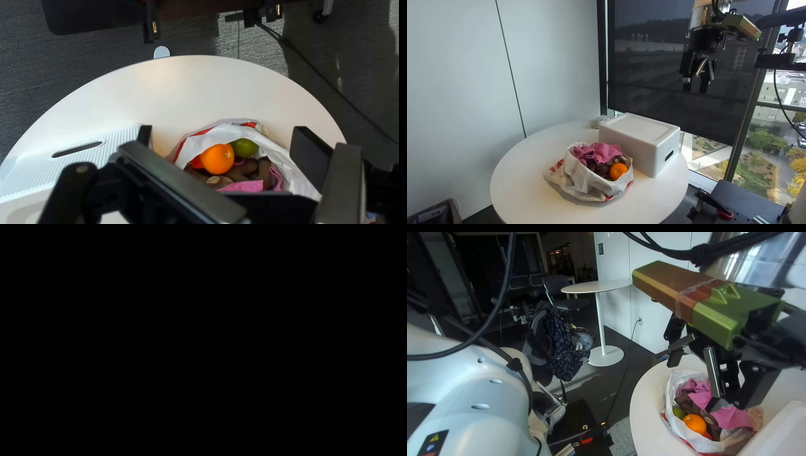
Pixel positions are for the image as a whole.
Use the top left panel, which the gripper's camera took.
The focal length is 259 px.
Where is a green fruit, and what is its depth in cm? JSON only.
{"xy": [245, 148], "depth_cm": 57.4}
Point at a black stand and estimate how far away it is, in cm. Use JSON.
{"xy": [88, 5], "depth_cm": 49.3}
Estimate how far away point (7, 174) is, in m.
0.503
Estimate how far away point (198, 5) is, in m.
0.510
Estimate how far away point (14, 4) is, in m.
1.203
